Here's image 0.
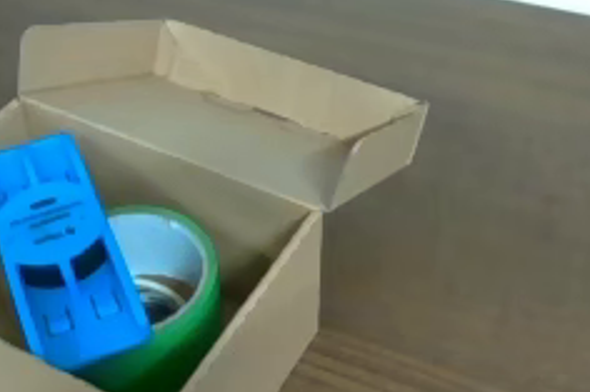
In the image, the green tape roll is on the left.
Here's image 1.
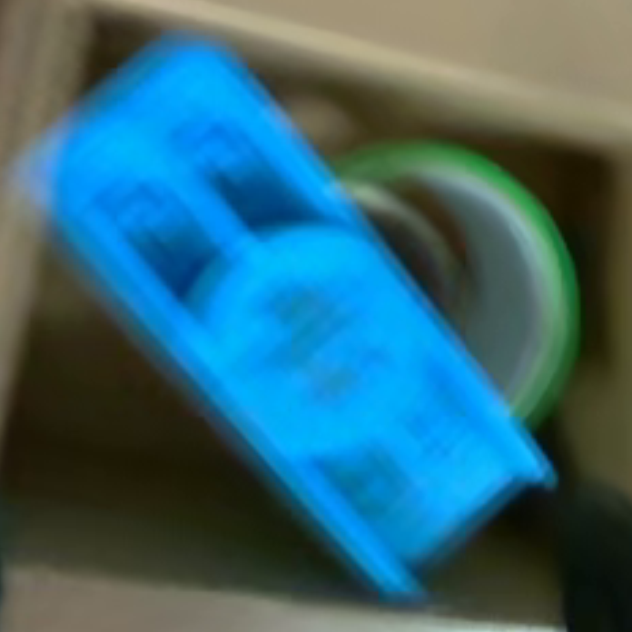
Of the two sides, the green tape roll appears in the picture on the right.
